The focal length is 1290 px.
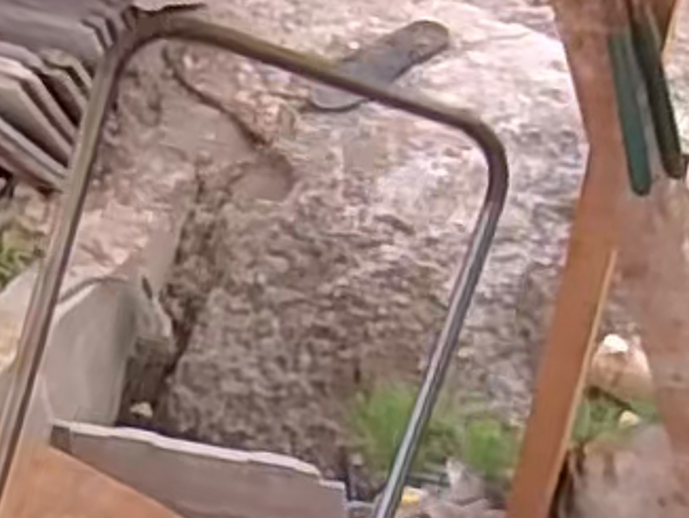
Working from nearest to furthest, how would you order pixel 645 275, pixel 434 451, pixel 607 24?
pixel 607 24
pixel 645 275
pixel 434 451

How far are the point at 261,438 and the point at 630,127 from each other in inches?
36.11

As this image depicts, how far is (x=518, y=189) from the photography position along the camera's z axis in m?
1.69

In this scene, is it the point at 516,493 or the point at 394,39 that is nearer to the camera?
the point at 516,493

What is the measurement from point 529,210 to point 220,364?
18.10 inches

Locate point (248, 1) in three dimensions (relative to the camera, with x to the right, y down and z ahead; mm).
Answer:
(-153, -411, 2034)

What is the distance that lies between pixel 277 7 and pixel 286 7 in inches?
0.57

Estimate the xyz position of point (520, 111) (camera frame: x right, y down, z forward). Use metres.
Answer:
(0.249, -0.210, 1.832)

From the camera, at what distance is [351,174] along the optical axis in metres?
1.76

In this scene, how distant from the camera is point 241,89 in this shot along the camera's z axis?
1.88 meters

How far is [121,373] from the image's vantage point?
5.848 ft

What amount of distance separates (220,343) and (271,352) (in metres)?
0.08

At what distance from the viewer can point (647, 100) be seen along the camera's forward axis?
877 millimetres

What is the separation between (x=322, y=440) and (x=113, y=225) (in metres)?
0.42

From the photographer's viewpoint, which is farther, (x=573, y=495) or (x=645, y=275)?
(x=573, y=495)

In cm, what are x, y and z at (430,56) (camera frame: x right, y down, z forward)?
(12.9, -30.5, 193.8)

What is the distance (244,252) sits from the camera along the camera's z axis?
69.54 inches

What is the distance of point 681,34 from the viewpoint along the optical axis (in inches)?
90.11

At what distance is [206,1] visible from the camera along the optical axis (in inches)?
77.12

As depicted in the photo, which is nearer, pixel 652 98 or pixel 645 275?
pixel 652 98

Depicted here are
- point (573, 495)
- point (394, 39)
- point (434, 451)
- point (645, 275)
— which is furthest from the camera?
point (394, 39)

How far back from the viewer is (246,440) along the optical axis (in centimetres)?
169.3

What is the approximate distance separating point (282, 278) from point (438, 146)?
0.29m
